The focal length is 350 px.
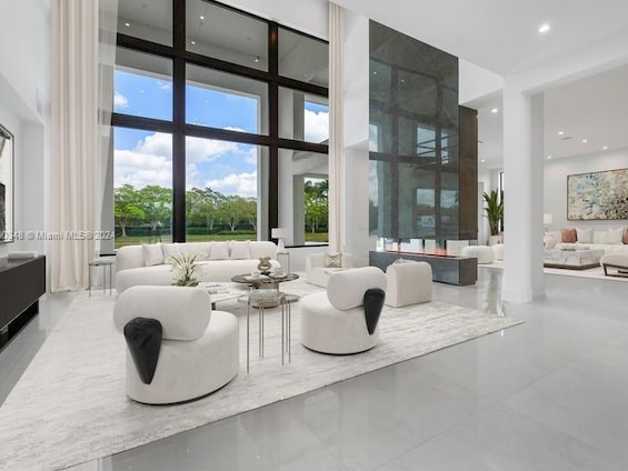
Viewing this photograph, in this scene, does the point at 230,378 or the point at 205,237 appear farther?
the point at 205,237

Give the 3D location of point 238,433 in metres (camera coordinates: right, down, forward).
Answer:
(-0.40, 1.05, 1.89)

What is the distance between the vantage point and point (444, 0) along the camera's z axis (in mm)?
3248

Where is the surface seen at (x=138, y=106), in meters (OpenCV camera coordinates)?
(-3.46, -2.56, 7.10)

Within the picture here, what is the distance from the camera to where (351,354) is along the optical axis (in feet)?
9.77

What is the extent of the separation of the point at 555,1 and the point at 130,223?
735cm

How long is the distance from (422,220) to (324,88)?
4.64 meters

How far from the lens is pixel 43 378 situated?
2654mm

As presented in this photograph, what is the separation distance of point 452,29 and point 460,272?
404 cm

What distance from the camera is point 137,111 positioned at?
708 cm

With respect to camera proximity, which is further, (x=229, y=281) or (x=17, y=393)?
(x=229, y=281)

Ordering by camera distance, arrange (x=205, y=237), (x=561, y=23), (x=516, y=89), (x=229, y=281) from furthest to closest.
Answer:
(x=205, y=237) > (x=229, y=281) > (x=516, y=89) > (x=561, y=23)

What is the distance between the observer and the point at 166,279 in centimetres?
551

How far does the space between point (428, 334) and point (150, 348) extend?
8.42 feet

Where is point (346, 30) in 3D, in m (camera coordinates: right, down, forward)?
(0.88, -5.51, 9.43)

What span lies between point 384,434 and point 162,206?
671cm

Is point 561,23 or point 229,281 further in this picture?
point 229,281

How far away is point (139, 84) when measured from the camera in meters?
7.17

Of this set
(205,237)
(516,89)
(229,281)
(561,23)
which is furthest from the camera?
(205,237)

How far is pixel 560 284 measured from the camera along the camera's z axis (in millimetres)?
6191

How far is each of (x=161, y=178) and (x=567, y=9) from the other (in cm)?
694

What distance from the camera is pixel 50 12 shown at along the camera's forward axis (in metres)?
6.07

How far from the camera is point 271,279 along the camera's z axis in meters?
4.77
